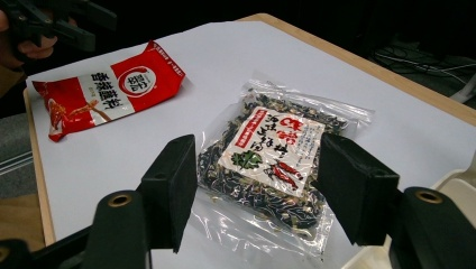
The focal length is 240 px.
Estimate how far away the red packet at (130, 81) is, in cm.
36.0
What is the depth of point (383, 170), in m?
0.070
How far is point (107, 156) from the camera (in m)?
0.316
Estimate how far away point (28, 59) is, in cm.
33.0
